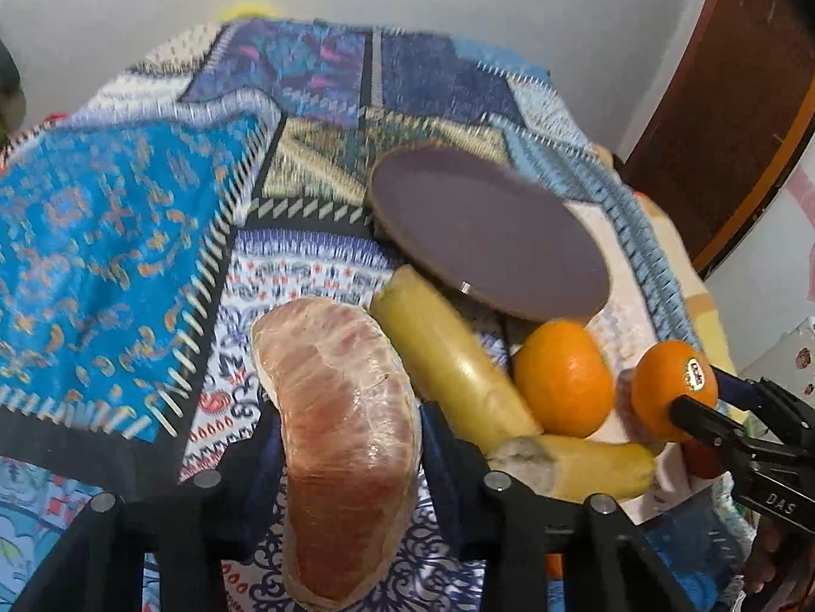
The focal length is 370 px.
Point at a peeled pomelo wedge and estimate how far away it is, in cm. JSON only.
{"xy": [348, 446], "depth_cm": 9.5}
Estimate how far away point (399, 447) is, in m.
0.10
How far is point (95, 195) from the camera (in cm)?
18.0
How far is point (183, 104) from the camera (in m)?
0.28
